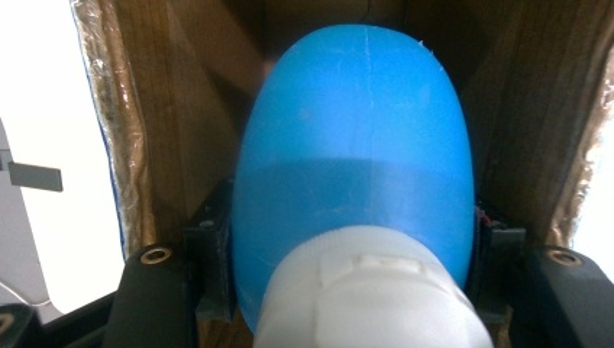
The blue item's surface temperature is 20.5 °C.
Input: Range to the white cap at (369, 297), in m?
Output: From the look of it, the white cap at (369, 297) is 0.050 m from the camera.
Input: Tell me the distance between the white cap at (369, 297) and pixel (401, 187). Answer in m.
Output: The Euclidean distance from the white cap at (369, 297) to pixel (401, 187) measures 0.027 m.
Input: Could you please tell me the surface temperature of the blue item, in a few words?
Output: 20.5 °C
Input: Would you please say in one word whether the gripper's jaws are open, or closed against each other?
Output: Open
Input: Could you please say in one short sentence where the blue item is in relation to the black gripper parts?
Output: The blue item is between the black gripper parts.
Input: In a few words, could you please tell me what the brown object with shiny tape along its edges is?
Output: A cardboard box
